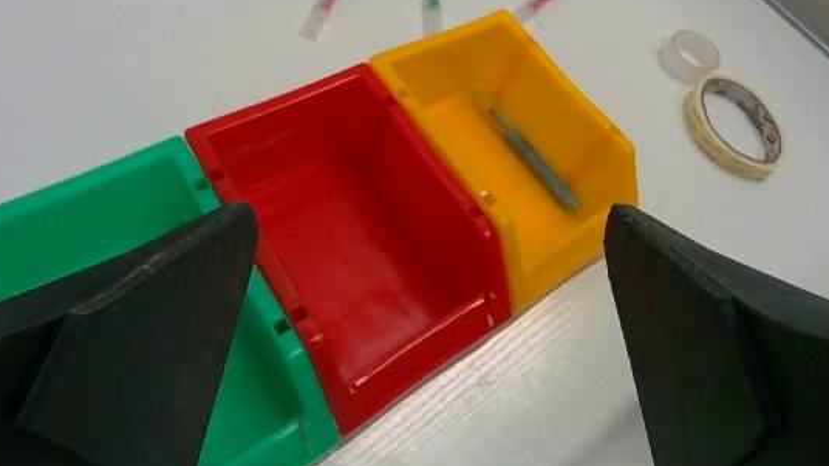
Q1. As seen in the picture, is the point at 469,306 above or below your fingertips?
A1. Below.

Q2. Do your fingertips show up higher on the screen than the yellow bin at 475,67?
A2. No.

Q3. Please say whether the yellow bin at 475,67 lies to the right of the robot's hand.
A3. Yes.

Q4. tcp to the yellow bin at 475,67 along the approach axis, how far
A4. 26.3 centimetres.

